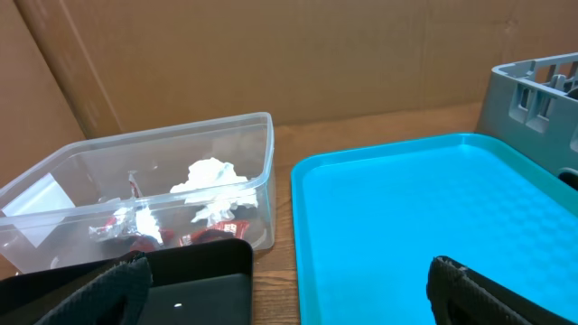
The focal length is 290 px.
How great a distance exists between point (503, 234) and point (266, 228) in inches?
9.36

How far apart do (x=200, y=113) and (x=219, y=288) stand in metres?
0.44

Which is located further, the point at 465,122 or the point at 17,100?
the point at 17,100

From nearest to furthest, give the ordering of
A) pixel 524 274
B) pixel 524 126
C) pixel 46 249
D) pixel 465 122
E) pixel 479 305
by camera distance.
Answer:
pixel 479 305, pixel 524 274, pixel 46 249, pixel 524 126, pixel 465 122

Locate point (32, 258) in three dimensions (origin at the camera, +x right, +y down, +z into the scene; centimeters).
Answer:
(-27.8, 10.2, 31.2)

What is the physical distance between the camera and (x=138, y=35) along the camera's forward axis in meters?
0.57

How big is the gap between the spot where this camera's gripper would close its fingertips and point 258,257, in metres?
0.24

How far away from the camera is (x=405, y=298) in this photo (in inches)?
9.83

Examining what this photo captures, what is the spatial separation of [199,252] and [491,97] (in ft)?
1.47

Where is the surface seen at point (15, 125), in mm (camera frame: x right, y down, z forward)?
(-522, -74, 553)

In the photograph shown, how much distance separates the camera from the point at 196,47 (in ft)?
1.87

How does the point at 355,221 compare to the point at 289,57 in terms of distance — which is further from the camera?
the point at 289,57

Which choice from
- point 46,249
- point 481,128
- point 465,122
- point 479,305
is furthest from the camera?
point 465,122

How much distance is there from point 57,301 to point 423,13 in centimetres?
60.4

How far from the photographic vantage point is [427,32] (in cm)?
52.3

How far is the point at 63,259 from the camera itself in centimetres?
31.5

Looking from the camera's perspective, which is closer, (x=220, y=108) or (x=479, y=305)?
(x=479, y=305)

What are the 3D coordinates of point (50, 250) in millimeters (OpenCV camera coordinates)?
(-252, 91, 305)

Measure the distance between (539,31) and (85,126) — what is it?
0.96 m

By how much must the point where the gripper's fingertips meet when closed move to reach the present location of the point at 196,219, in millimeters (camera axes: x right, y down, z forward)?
(-92, 22, 194)

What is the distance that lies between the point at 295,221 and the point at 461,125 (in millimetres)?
364

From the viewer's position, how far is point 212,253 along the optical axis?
29.1 cm

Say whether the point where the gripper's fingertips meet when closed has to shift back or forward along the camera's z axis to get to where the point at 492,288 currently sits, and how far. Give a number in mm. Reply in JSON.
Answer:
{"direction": "back", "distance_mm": 25}

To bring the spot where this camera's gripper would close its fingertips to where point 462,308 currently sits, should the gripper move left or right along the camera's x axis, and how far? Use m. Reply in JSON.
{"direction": "right", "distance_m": 0.047}

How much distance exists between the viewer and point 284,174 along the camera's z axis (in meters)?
0.46

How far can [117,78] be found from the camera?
2.043ft

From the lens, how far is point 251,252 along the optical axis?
0.900 feet
